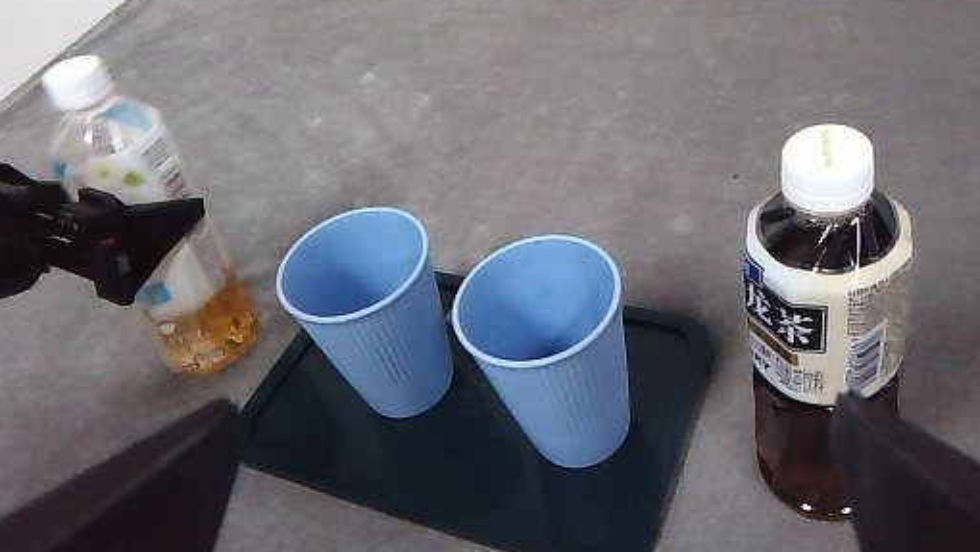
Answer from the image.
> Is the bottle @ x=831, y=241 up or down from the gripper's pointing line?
Shift down.
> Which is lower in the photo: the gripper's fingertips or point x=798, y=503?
Point x=798, y=503 is lower in the photo.
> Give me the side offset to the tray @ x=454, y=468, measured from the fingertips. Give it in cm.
Estimate: 4.5 centimetres left.
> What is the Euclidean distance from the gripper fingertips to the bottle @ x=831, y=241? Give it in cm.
21.1 centimetres from the fingertips.
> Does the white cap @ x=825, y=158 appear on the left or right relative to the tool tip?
The white cap @ x=825, y=158? right.
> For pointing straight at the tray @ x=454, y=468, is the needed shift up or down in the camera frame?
Camera frame says down.
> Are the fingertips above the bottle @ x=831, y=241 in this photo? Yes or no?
No.
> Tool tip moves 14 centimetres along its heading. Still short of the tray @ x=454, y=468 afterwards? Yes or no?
Yes
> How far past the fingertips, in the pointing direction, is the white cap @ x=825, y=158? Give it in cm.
Approximately 18.2 centimetres.
